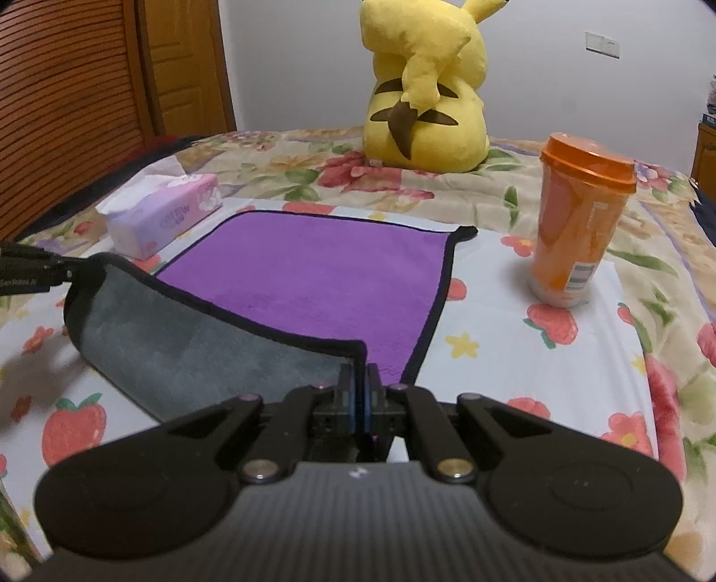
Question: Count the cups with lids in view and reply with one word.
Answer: One

Question: I need the depth offset of the surface at 385,301 relative to the surface at 238,375, please. (in centimetres) Format: JSON
Answer: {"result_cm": 9.6}

Question: Estimate depth: the surface at 253,310. (in centimetres) Format: JSON
Answer: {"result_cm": 26.0}

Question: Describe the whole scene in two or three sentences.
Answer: A black gripper reaches over a surface covered with floral fabric and a white cloth printed with strawberries and flowers. A purple cloth with a black border lies in the middle, with a grey side folded or lifted up at the left, where another dark gripper seems to hold it. A tissue box, an orange cup and a yellow plush toy sit around it, with a pale wall and wooden doors behind.

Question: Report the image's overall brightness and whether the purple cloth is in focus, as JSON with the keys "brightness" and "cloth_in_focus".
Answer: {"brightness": "moderate", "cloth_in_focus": true}

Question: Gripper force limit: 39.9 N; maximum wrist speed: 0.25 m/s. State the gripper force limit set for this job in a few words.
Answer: 39.9 N

